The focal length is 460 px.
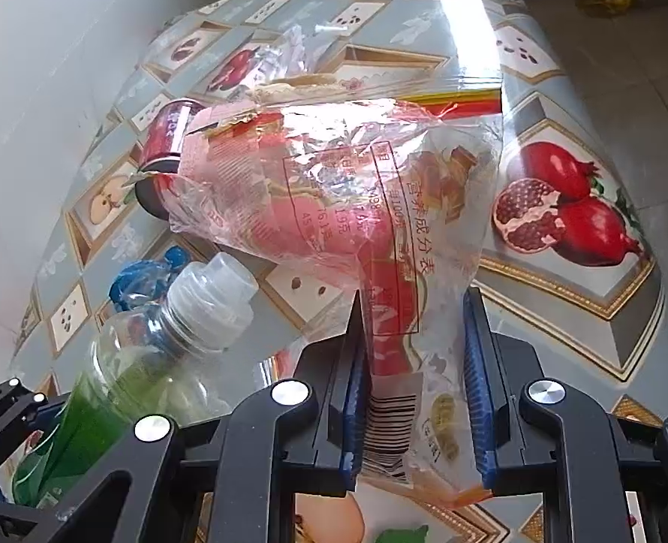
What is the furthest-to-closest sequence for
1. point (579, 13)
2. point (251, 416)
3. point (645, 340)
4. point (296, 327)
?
point (579, 13) > point (296, 327) > point (645, 340) > point (251, 416)

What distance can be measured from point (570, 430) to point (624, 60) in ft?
3.338

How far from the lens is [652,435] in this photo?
2.57 inches

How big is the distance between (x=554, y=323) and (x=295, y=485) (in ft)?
0.469

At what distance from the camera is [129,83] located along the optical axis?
63.9 centimetres

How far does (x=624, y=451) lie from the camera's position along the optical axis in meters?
0.062

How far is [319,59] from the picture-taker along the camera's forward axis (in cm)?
39.9

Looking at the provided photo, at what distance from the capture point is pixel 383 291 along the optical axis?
0.091 metres

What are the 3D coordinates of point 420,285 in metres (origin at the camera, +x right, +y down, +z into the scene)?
(0.017, 0.003, 0.092)

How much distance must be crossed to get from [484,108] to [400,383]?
2.58 inches

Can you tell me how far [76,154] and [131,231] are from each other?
11.96 inches

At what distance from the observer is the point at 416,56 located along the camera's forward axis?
32.5cm

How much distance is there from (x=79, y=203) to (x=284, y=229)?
0.514m

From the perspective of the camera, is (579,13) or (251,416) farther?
(579,13)

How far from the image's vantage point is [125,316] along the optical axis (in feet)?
0.711

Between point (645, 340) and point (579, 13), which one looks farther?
point (579, 13)

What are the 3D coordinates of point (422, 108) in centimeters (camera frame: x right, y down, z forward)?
(2.0, -3.8, 10.1)

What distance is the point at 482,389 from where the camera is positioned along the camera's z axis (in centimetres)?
8.1

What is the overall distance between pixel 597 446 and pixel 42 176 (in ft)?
2.253

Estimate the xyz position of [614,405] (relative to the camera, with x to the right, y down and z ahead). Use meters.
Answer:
(0.103, 0.056, 0.149)

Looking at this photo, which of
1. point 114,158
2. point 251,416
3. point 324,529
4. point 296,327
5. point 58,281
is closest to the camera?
point 251,416

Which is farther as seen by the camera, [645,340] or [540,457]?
[645,340]

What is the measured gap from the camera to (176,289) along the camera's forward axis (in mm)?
211
